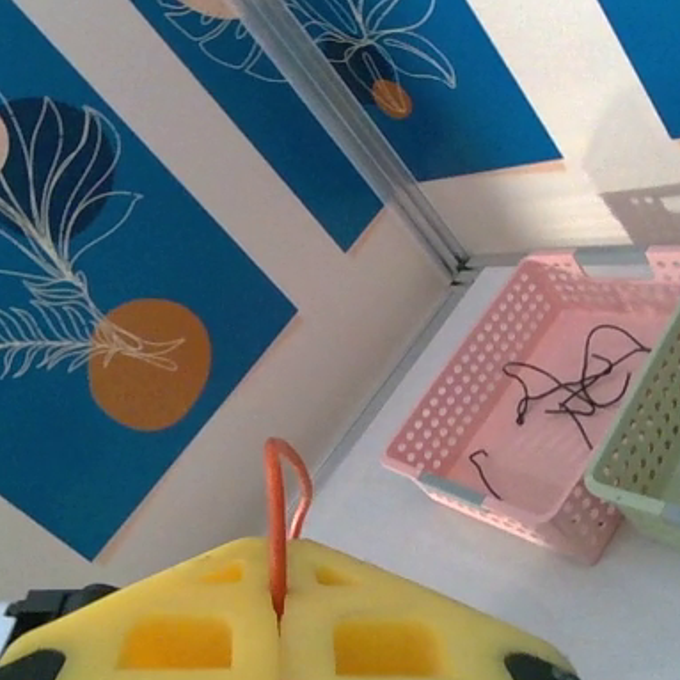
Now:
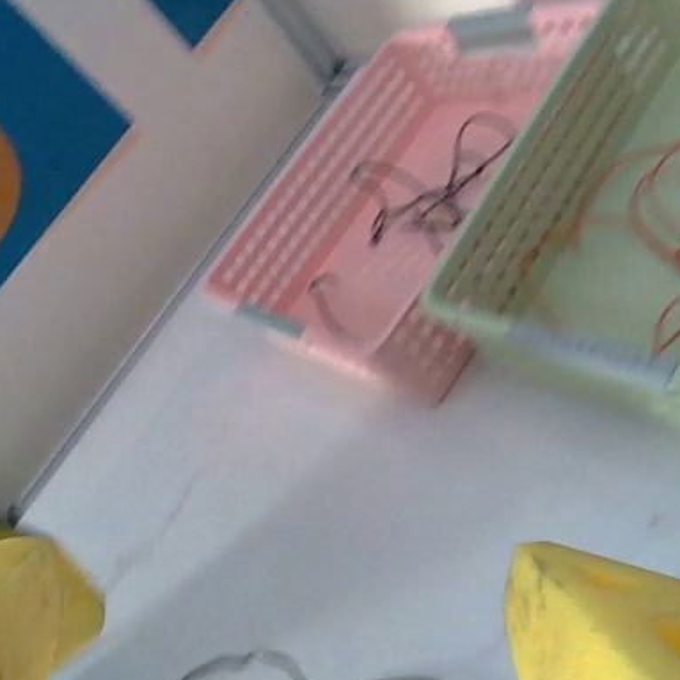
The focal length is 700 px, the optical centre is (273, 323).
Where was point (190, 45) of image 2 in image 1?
[343, 249]
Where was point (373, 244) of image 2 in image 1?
[518, 424]
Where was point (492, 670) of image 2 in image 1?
out of view
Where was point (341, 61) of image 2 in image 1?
[465, 259]
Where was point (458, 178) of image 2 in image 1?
[589, 375]
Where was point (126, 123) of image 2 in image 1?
[293, 310]
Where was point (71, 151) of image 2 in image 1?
[250, 335]
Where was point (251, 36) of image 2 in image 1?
[390, 240]
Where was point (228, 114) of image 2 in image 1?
[371, 303]
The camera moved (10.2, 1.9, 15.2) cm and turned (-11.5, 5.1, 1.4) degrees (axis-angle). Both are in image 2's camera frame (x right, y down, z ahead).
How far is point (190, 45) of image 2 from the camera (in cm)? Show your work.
In image 1: (343, 249)
Lens distortion: small
With the camera's turn undone = (343, 249) rotated by (11.5, -5.1, -1.4) degrees = (278, 101)
Disparity in x = 278 - 190 = 88 px
Pixels from centre = 278 - 273 = 5 px
Depth = (focal length * move right - pixels from centre * move ahead) / disparity = (700 * 10.2 - 5 * 15.2) / 88 = (7140 - 76) / 88 = 7064 / 88 = 80.3 cm
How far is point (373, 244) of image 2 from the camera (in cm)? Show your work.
In image 1: (518, 424)
Lens distortion: small
With the camera's turn undone = (518, 424) rotated by (11.5, -5.1, -1.4) degrees = (449, 277)
Disparity in x = 449 - 373 = 76 px
Pixels from centre = 449 - 273 = 176 px
Depth = (focal length * move right - pixels from centre * move ahead) / disparity = (700 * 10.2 - 176 * 15.2) / 76 = (7140 - 2675.2) / 76 = 4464.8 / 76 = 58.7 cm
